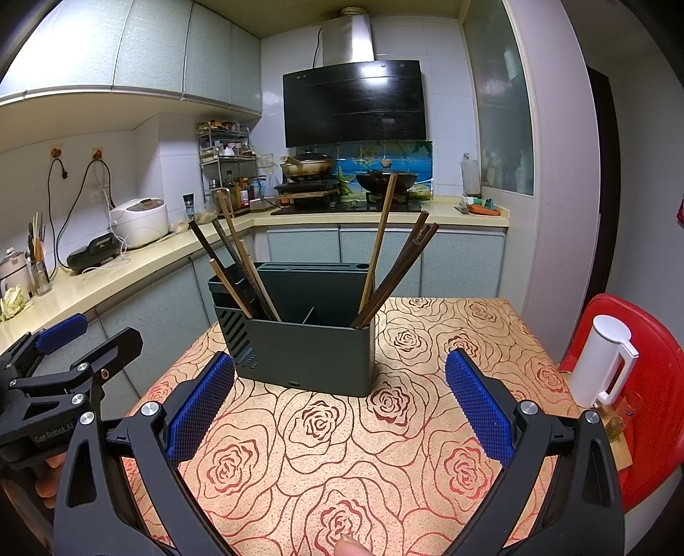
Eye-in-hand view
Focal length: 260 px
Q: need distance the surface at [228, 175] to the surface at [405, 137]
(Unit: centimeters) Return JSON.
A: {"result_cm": 104.8}
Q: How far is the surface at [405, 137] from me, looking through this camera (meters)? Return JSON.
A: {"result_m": 1.300}
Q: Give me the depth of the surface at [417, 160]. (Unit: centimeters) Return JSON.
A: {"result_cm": 142.7}
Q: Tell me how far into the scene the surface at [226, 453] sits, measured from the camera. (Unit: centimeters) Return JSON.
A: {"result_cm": 24.0}
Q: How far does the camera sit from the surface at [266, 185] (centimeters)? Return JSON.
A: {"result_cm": 164.8}
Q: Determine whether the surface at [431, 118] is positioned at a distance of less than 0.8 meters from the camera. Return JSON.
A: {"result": false}
